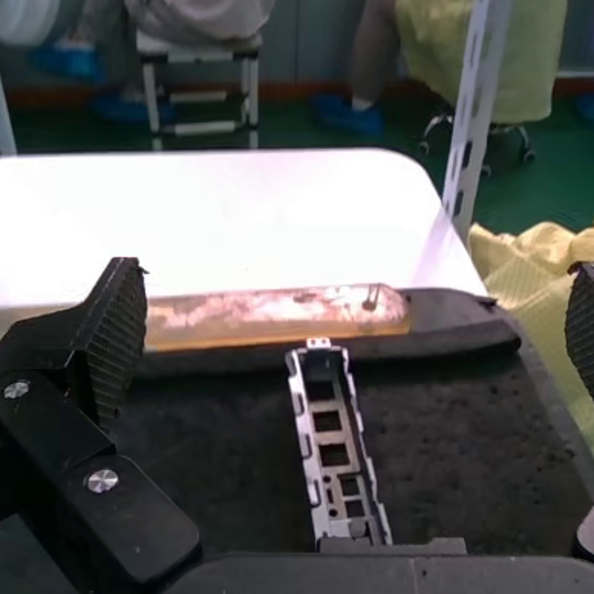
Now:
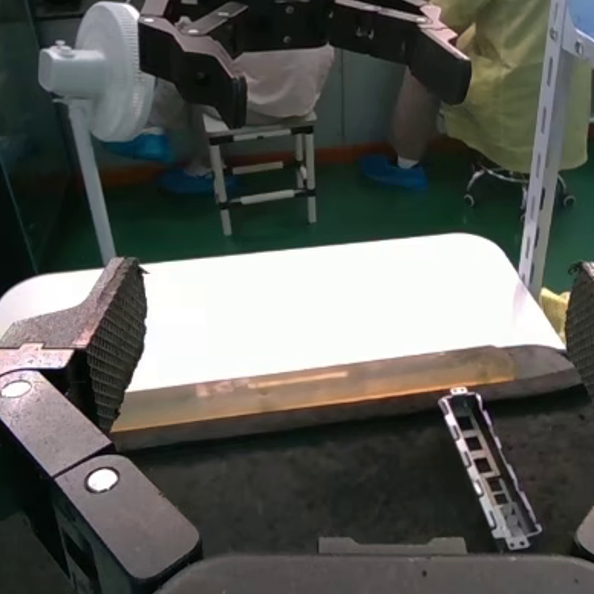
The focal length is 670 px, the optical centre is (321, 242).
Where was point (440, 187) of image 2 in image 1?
[395, 133]
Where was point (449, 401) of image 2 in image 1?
[300, 358]
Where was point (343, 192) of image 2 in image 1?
[291, 132]
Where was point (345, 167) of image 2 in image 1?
[295, 106]
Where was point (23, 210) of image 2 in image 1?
out of view
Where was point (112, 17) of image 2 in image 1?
out of view
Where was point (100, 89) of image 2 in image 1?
out of view
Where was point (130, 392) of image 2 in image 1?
out of view
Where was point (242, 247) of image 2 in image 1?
hidden
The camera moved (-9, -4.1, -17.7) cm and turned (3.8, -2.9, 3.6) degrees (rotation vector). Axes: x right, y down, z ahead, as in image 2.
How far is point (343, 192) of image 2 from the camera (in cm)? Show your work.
Same point in image 1: (291, 132)
Lens distortion: small
Corrected for the turn = (291, 132) rotated by (-3.8, 2.9, -3.6) degrees = (320, 178)
Disparity in x = 320 - 343 = -23 px
Pixels from centre = 320 - 321 = -1 px
Depth = (focal length · move right - pixels from centre · move ahead) / disparity = (670 · (-9) - (-1) · (-17.7)) / (-23) = (-6030 - 17.7) / (-23) = -6047.7 / (-23) = 262.9 cm
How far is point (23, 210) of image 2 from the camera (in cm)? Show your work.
Same point in image 1: out of view, so can't triangulate
Depth ≈ 191.1 cm
